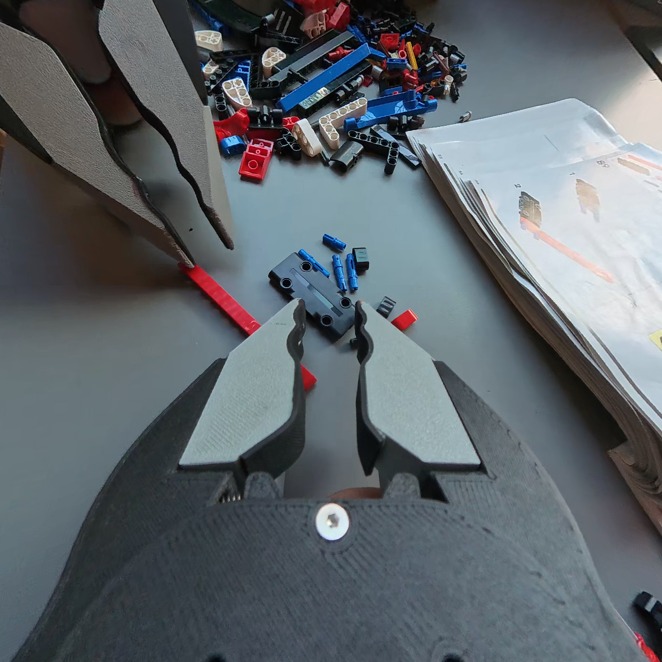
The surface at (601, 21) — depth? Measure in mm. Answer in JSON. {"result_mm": 317}
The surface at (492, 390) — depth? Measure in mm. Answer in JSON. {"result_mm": 163}
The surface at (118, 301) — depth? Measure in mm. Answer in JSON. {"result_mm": 154}
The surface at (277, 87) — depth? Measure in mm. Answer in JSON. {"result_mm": 205}
